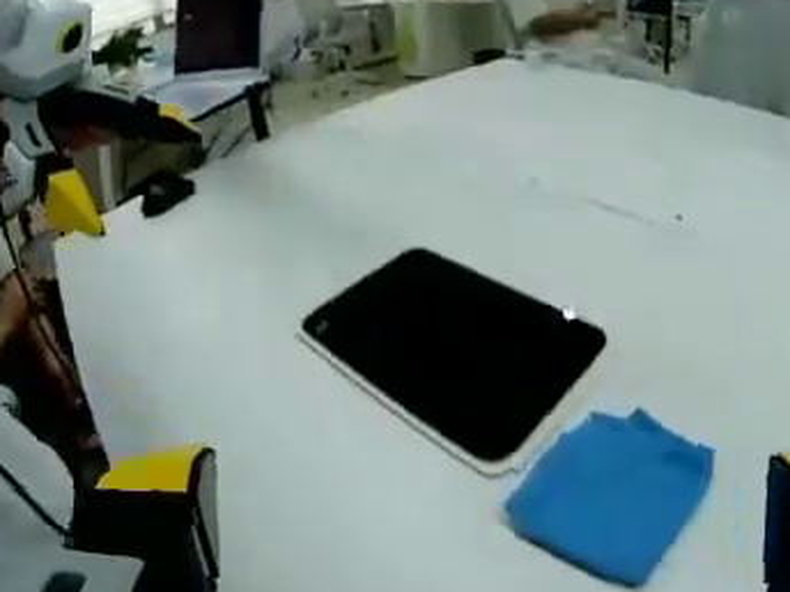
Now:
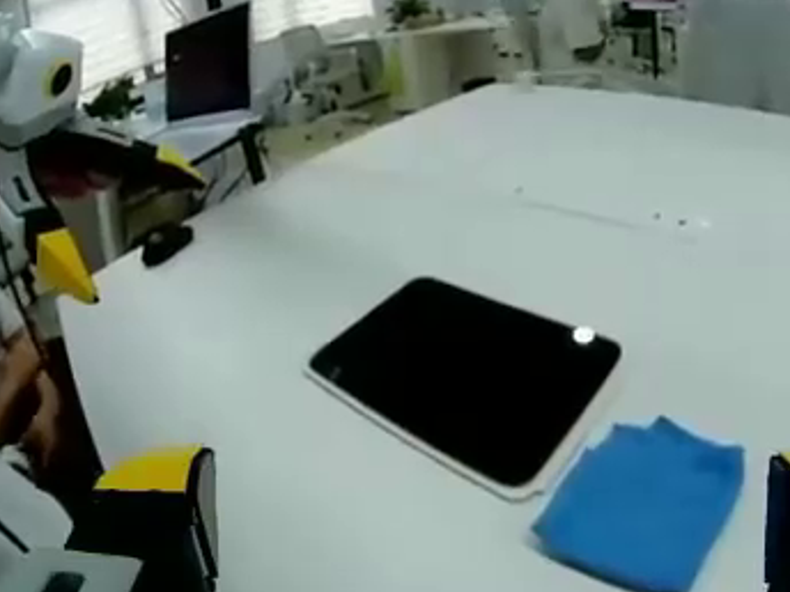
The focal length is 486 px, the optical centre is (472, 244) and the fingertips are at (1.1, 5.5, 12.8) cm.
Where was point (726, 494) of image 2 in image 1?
[695, 490]
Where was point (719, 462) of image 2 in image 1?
[690, 459]
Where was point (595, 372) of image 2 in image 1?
[579, 358]
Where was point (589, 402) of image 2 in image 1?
[570, 386]
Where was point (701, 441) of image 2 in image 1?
[673, 436]
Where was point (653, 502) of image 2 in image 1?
[623, 491]
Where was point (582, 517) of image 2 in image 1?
[554, 499]
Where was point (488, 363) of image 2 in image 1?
[475, 339]
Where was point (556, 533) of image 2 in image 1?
[528, 513]
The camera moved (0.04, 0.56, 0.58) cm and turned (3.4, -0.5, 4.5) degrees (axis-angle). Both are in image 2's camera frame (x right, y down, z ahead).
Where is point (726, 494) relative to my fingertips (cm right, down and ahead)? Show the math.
Match in image 1: (695, 490)
Lens distortion: too large to triangulate
Estimated depth ~ 23.6 cm
Right of the camera ~ 15.4 cm
Down from the camera ~ 15.2 cm
From the fingertips = (right, down, depth) - fingertips = (15.4, 15.2, 23.6) - (1.1, 5.5, 12.8) = (14.3, 9.7, 10.8) cm
Between the fingers? no
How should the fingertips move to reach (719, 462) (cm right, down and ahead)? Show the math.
Match in image 1: (690, 459)
Lens distortion: too large to triangulate
Estimated depth ~ 25.7 cm
Right of the camera ~ 15.7 cm
Down from the camera ~ 13.9 cm
From the fingertips = (right, down, depth) - fingertips = (15.7, 13.9, 25.7) - (1.1, 5.5, 12.8) = (14.6, 8.4, 12.9) cm
Between the fingers? no
